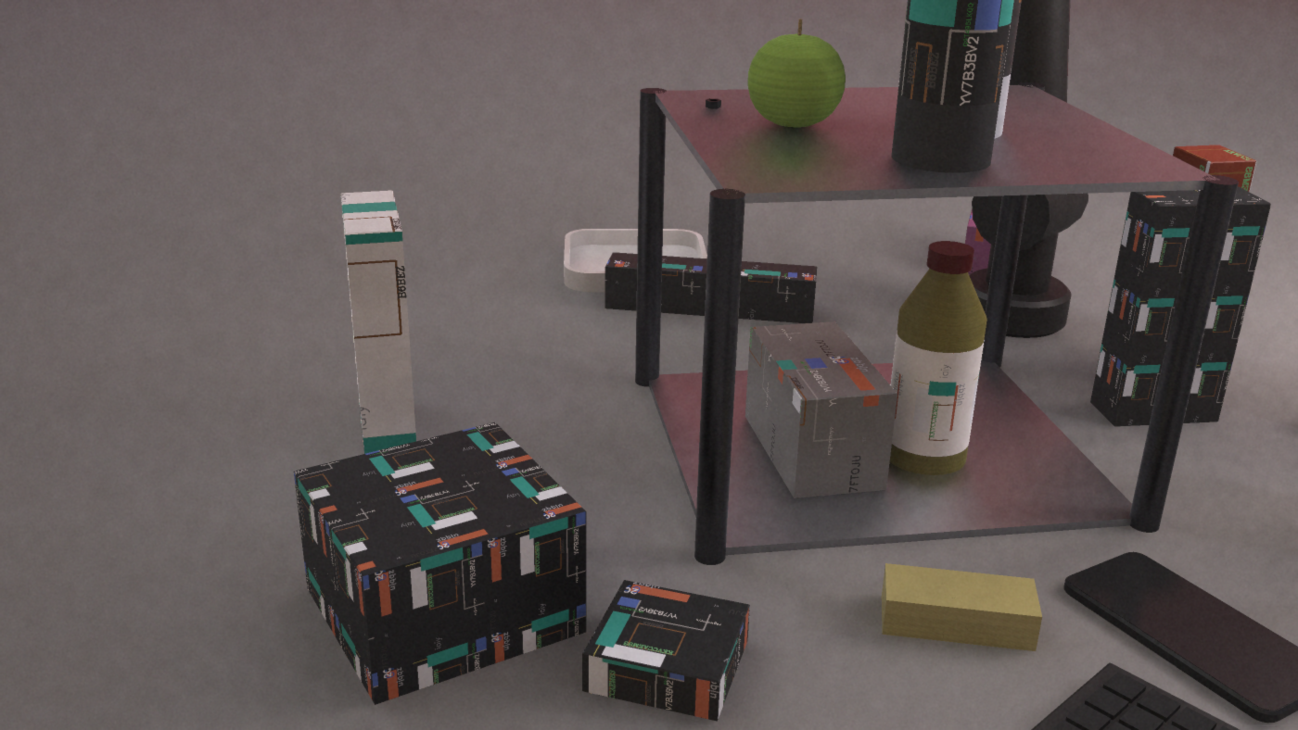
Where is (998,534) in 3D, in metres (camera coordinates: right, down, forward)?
(0.231, 0.112, 0.815)

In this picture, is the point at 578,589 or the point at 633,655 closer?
the point at 633,655

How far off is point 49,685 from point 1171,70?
2.129 meters

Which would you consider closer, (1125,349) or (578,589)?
(578,589)

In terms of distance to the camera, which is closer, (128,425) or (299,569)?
(299,569)

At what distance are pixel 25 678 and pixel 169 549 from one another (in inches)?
5.11

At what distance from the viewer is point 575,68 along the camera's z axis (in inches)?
84.35

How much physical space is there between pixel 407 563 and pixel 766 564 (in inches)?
9.81

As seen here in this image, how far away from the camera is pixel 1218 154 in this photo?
0.962 metres

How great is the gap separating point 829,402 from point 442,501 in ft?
0.893

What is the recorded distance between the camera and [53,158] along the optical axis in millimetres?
1571

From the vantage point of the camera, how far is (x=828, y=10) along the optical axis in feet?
9.058

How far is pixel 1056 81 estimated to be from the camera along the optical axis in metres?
1.044

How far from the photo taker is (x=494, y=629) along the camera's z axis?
675mm

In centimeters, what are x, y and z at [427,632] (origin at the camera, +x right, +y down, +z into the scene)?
(-11.7, 14.1, 65.2)

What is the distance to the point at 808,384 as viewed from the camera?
82.9 centimetres

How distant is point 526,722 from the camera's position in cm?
64.4
